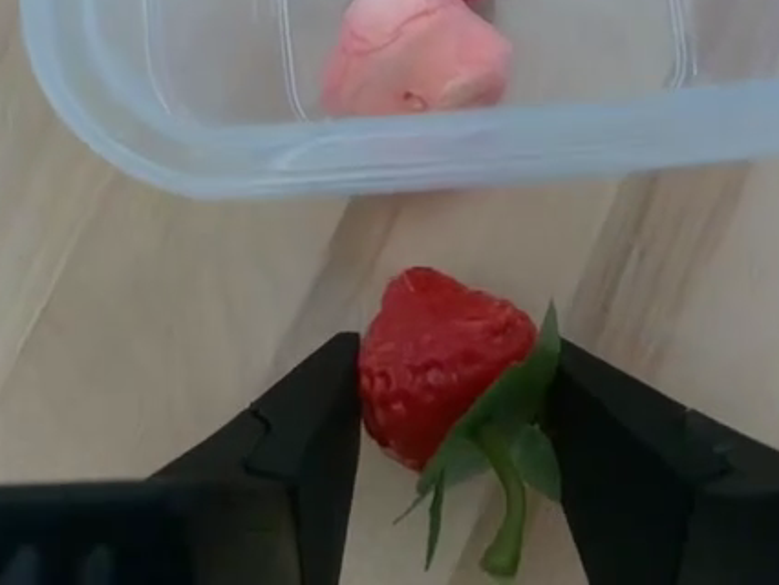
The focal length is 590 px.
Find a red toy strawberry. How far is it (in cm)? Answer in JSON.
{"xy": [456, 364], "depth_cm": 8.8}
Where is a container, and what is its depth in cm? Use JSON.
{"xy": [723, 44], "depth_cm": 12.0}
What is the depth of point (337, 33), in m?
0.122
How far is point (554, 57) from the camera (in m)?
0.120
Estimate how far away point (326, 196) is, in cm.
11.7
